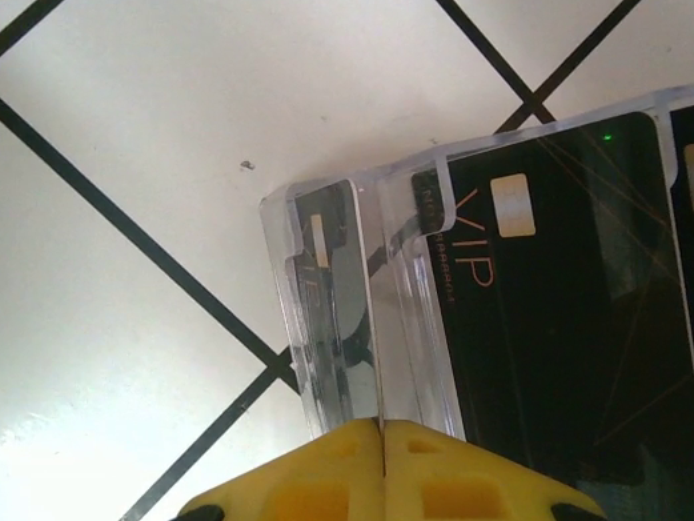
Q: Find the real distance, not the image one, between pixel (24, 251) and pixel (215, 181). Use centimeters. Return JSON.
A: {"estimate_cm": 4.7}
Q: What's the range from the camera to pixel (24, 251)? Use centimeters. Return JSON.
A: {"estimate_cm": 12.7}
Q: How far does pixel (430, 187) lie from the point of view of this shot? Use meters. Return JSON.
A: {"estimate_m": 0.109}
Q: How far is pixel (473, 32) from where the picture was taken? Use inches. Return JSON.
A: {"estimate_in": 5.5}
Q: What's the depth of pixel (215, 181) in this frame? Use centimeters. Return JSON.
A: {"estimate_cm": 13.3}
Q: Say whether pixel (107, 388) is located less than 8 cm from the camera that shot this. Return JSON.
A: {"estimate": false}
